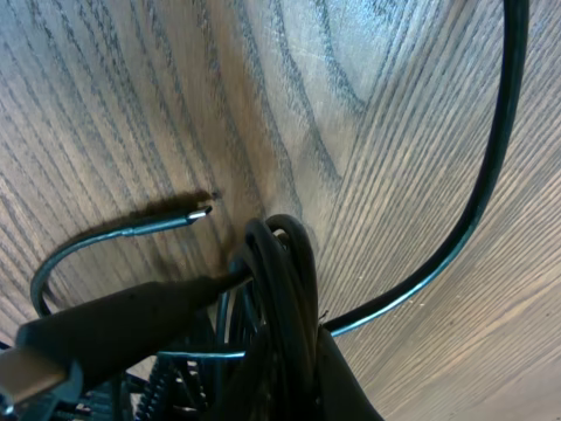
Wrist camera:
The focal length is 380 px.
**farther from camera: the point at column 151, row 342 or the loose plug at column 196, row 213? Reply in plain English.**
Looking at the point at column 151, row 342 and the loose plug at column 196, row 213, the one further back is the loose plug at column 196, row 213.

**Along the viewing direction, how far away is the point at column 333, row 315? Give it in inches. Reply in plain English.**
Relative to the camera, the point at column 333, row 315 sits at a depth of 9.3 in.

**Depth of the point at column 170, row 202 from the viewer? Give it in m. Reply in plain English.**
The depth of the point at column 170, row 202 is 0.149 m.

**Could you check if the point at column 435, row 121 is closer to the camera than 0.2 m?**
Yes.

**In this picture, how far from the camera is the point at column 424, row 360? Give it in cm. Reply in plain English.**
The depth of the point at column 424, row 360 is 32.1 cm.

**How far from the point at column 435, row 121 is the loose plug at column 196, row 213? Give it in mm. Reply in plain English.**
Between the loose plug at column 196, row 213 and the point at column 435, row 121, the distance is 94 mm.

